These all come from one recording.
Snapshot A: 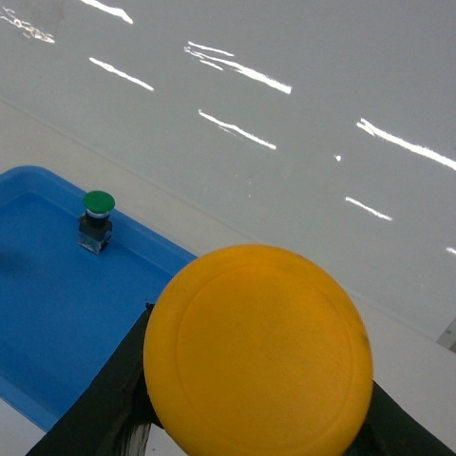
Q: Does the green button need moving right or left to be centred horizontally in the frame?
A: Right
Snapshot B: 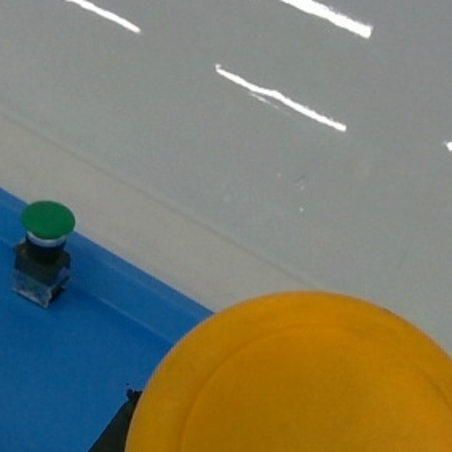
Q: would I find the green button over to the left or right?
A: Left
